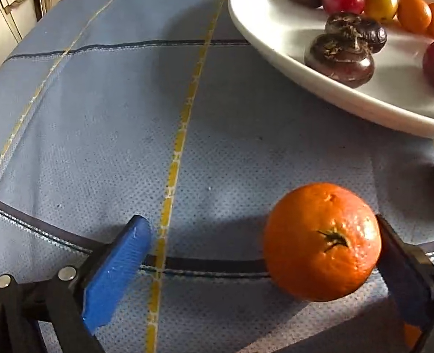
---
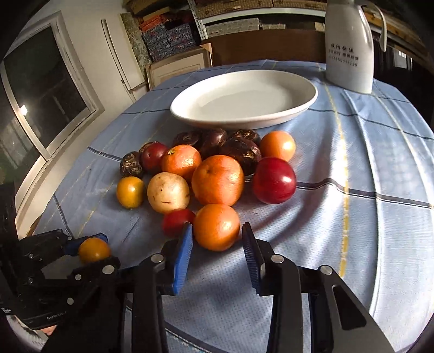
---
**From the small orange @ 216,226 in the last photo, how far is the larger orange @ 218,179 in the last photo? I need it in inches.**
~1.6 inches

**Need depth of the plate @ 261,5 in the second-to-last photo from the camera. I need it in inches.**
~7.3 inches

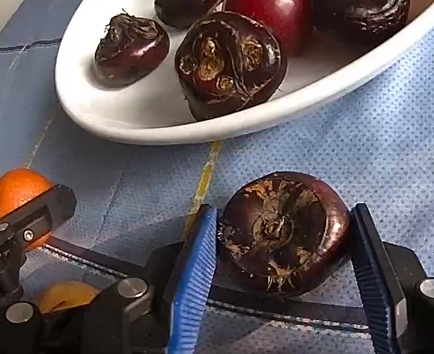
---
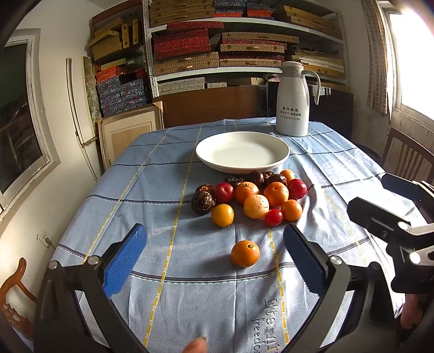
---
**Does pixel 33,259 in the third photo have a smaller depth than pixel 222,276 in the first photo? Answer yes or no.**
No

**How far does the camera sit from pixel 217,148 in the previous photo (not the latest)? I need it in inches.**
~6.9 inches

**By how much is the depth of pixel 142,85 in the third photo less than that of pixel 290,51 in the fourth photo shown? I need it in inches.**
36.7 inches

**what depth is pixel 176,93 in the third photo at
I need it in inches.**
~7.5 inches

